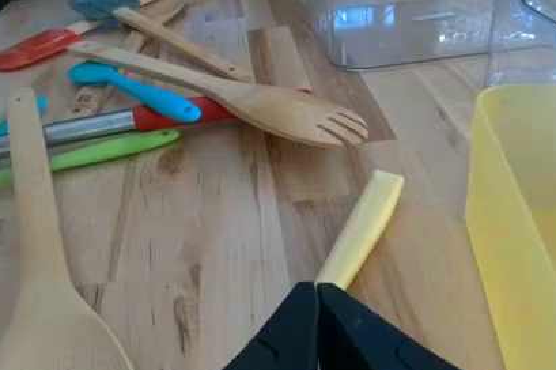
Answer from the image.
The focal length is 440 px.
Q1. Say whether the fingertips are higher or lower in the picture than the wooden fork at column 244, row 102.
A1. lower

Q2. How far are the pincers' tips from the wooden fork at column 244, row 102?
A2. 21 cm

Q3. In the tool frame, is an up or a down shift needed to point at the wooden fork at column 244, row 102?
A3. up

